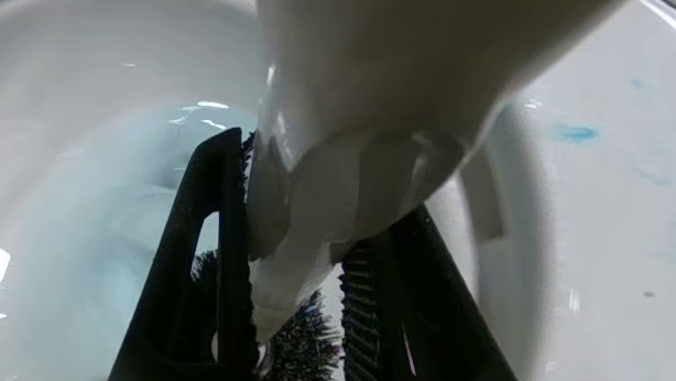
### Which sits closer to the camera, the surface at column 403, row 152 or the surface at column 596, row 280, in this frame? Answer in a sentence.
Comparing how far the surface at column 403, row 152 and the surface at column 596, row 280 are from the camera, the nearer is the surface at column 403, row 152.

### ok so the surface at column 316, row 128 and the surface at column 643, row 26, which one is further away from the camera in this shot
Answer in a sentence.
Measured from the camera, the farther of the surface at column 316, row 128 and the surface at column 643, row 26 is the surface at column 643, row 26.

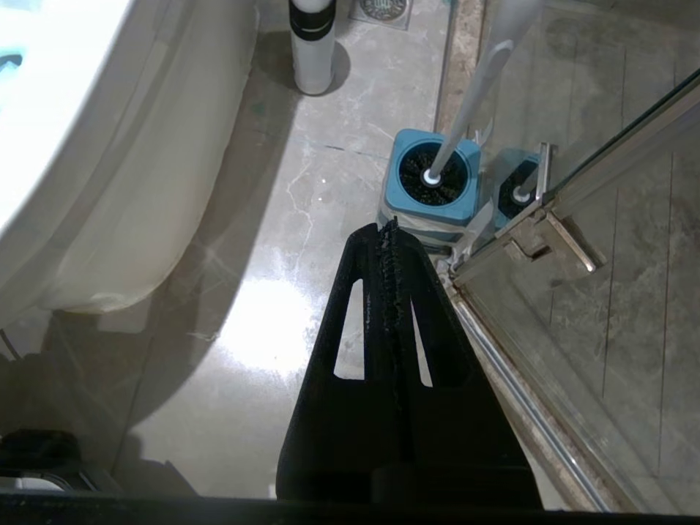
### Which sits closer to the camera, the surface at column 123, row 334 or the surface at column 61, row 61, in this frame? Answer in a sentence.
Comparing how far the surface at column 123, row 334 and the surface at column 61, row 61 are from the camera, the nearer is the surface at column 61, row 61.

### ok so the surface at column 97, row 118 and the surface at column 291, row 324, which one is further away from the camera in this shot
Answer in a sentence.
Measured from the camera, the farther of the surface at column 97, row 118 and the surface at column 291, row 324 is the surface at column 291, row 324.

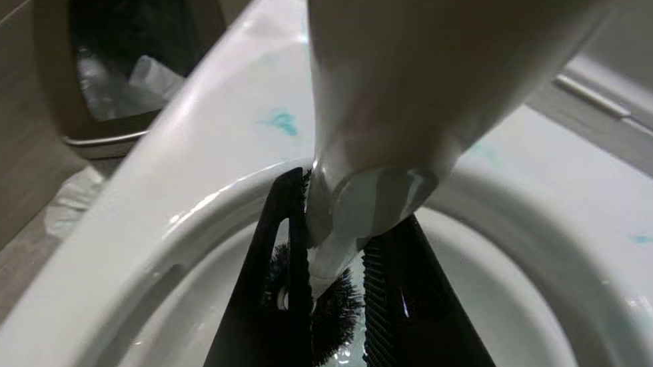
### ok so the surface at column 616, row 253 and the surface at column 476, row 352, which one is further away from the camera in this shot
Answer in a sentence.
Measured from the camera, the farther of the surface at column 616, row 253 and the surface at column 476, row 352 is the surface at column 616, row 253.

